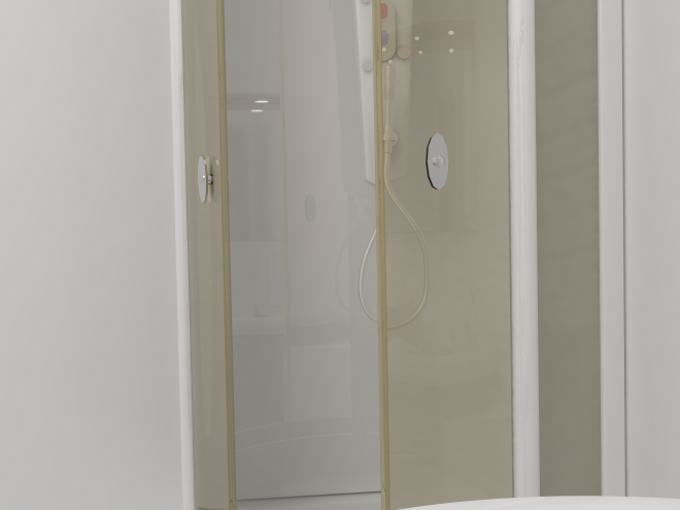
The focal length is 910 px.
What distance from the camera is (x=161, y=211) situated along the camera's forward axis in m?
2.59

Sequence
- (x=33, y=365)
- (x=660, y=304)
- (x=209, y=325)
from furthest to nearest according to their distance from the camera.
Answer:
(x=33, y=365) > (x=209, y=325) > (x=660, y=304)

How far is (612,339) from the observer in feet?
6.15

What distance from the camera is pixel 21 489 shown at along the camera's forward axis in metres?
2.52

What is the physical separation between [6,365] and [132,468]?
17.9 inches

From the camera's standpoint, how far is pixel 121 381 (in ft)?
8.42

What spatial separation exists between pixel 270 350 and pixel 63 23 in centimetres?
108

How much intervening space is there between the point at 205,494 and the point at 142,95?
1.13 meters

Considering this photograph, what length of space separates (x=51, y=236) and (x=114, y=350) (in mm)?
365

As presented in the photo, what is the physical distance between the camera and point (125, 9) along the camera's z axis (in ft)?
8.44

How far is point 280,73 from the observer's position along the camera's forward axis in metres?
2.62

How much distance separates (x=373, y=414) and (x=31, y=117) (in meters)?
1.28

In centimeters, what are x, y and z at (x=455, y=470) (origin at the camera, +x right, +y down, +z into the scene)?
(23, 43, 180)

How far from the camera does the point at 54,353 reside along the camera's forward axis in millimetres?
2536

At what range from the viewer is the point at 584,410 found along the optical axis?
6.10ft

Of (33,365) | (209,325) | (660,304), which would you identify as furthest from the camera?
(33,365)

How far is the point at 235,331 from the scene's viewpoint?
2599 millimetres

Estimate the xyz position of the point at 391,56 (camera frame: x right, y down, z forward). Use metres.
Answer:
(0.10, -0.39, 1.81)

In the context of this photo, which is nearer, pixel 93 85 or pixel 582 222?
pixel 582 222

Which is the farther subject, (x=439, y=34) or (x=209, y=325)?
(x=209, y=325)

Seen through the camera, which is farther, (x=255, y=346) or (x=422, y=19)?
(x=255, y=346)

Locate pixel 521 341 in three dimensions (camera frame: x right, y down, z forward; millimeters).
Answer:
(357, 171, 1799)

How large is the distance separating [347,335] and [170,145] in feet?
2.44
